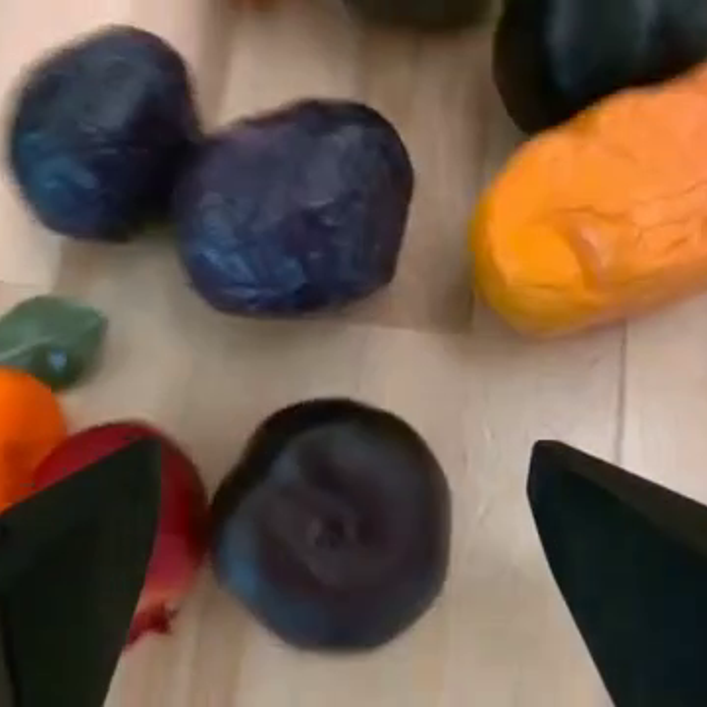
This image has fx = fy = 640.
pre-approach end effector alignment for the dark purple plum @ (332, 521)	0.1 inches to the left / 0.7 inches down
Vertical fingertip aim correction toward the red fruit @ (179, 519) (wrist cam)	Down
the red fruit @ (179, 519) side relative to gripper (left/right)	Left
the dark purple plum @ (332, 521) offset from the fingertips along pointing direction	0.4 inches
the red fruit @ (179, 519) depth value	5.7 inches
